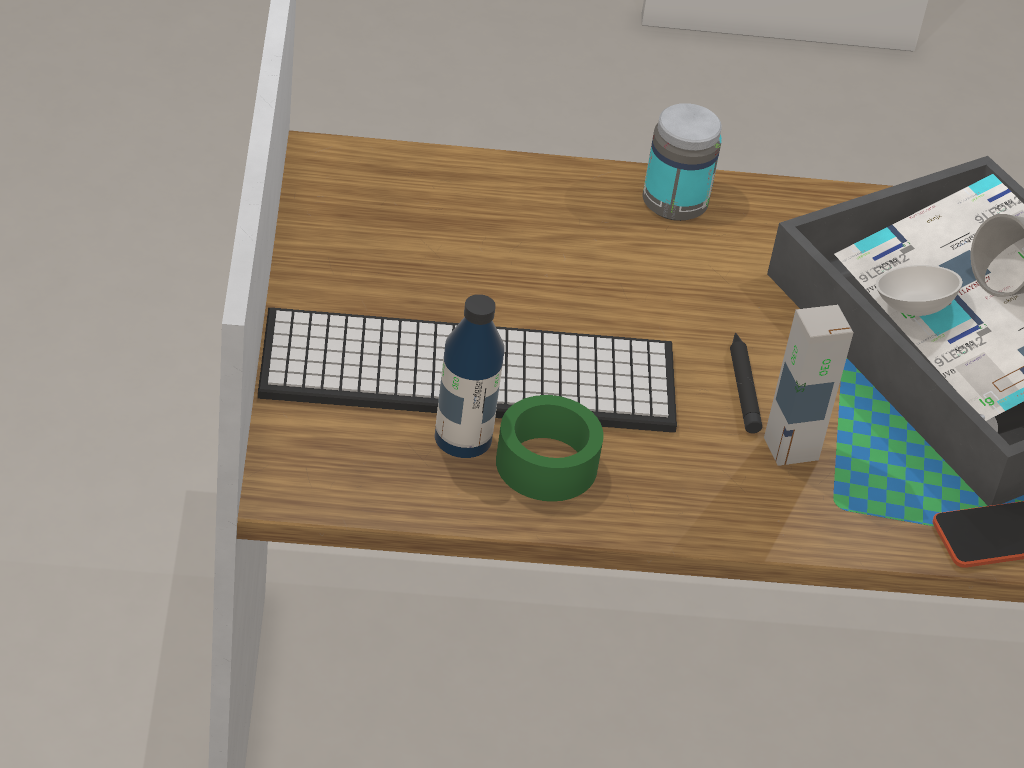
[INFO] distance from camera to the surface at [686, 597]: 3.48 metres
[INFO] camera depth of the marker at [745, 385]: 2.55 metres
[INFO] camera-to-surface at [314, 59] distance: 4.32 metres
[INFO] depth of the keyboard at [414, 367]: 2.53 metres
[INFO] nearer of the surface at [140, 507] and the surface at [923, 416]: The surface at [923, 416]
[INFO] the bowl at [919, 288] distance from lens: 2.64 metres
